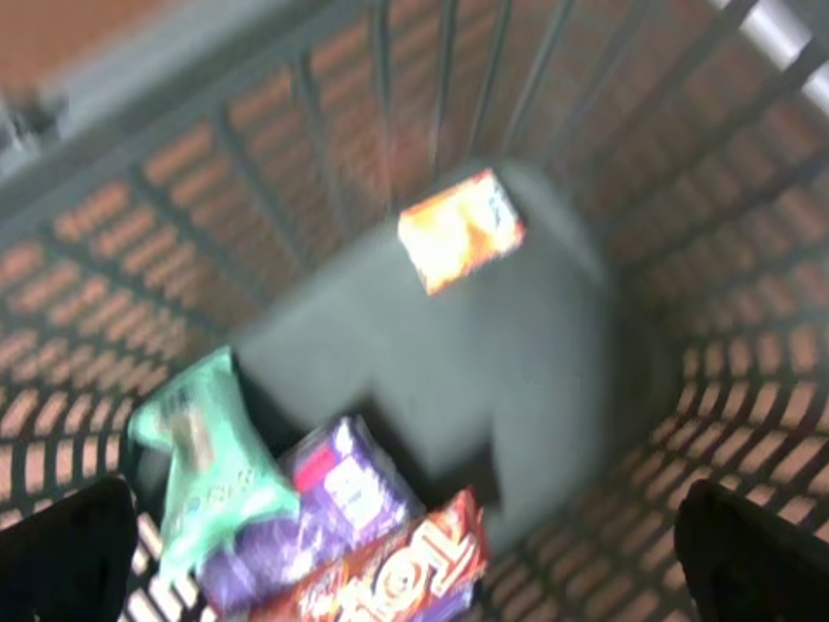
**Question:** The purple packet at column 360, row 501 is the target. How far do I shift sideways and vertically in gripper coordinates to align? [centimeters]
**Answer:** left by 2.7 centimeters, then down by 18.0 centimeters

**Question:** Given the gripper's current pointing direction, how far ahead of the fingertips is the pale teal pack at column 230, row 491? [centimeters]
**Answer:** about 17.5 centimeters

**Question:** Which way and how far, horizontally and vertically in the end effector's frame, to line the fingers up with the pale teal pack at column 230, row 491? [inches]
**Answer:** left by 4.0 inches, then down by 6.5 inches

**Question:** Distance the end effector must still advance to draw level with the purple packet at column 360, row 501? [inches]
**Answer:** about 7.2 inches

